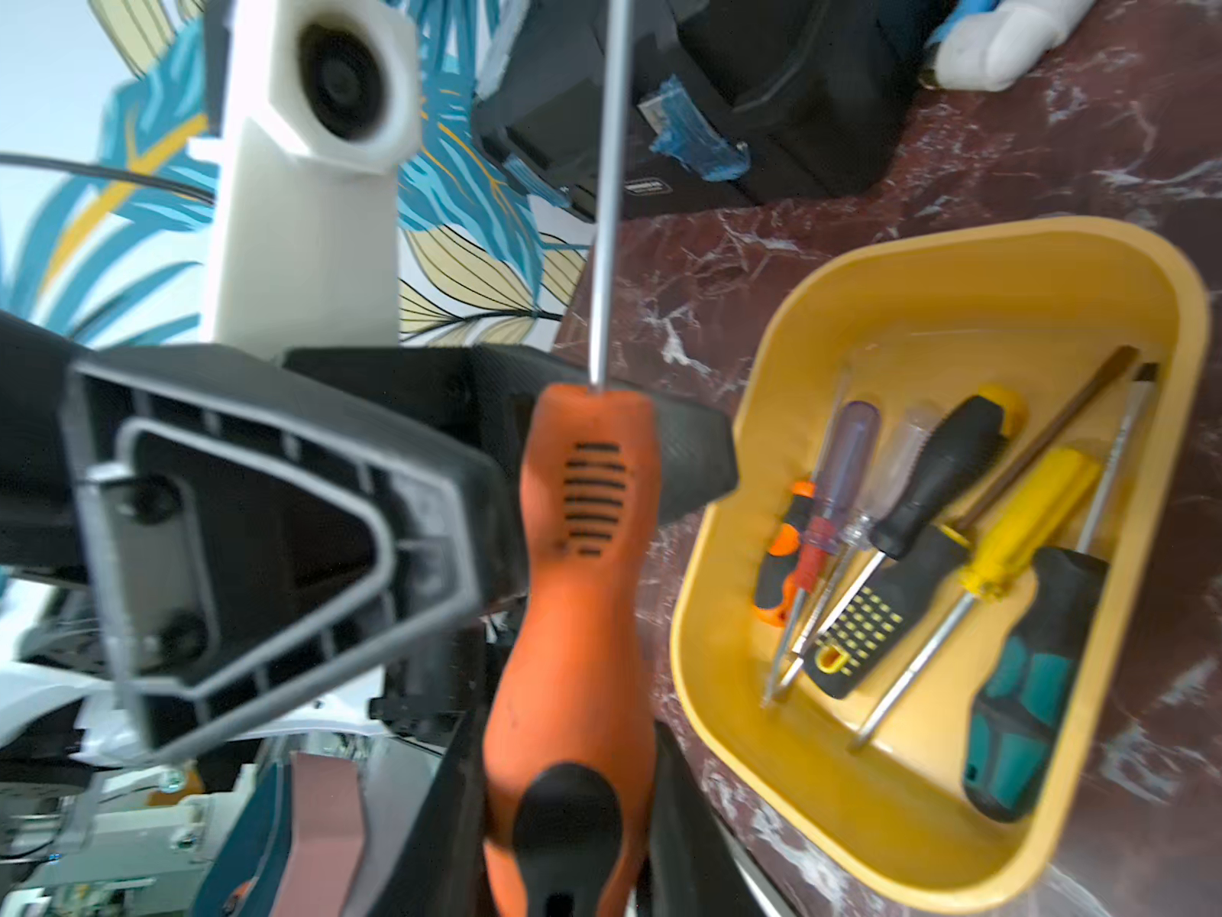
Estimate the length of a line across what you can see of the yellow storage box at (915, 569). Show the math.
Physical span ≈ 24.4 cm
Endpoints: (827, 852), (1026, 221)
Span in the image = sqrt((1026 - 827)^2 + (852 - 221)^2) = 662 px
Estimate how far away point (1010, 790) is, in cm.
19.1
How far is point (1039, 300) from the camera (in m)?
0.230
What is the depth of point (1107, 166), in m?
0.243
